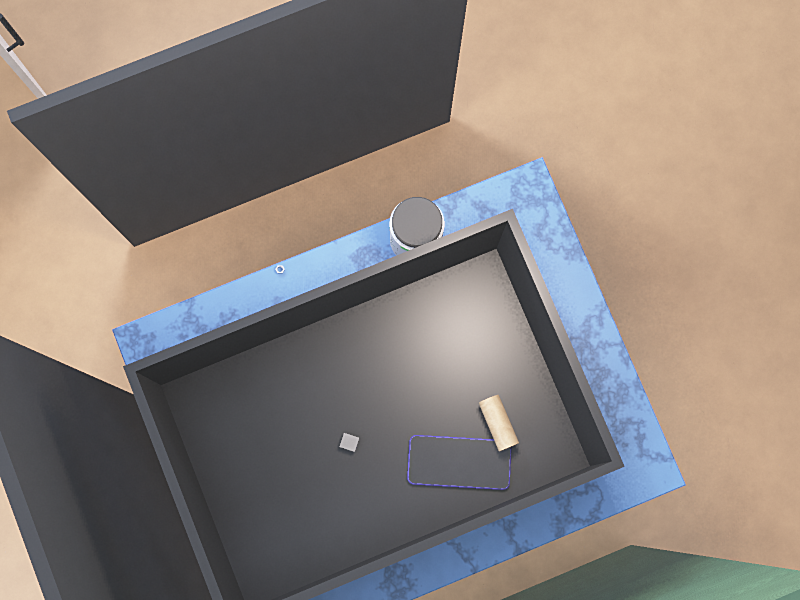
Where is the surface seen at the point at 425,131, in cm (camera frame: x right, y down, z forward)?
(5.8, -38.1, 308.6)

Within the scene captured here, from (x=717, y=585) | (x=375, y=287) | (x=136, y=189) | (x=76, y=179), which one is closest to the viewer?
(x=717, y=585)

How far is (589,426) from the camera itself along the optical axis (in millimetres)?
1981

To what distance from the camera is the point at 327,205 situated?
3.059 m

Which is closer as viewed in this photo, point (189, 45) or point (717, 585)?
point (717, 585)

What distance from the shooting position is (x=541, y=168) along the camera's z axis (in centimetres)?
220.1

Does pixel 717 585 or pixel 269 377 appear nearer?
pixel 717 585

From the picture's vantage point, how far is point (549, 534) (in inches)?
83.18

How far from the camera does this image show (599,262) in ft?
9.981

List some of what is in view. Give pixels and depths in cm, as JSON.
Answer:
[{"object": "phone", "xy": [458, 462], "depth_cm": 211.8}, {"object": "cylinder", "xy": [498, 422], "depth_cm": 209.4}]

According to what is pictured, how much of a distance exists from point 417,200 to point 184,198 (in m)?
0.917

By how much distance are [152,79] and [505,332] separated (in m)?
0.680

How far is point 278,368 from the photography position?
2147mm

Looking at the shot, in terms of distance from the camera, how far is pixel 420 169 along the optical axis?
3072 millimetres

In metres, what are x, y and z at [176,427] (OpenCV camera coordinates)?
(-0.348, 0.198, 2.121)

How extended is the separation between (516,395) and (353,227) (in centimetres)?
100.3

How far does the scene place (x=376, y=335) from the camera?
84.86 inches

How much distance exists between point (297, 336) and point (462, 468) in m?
0.332
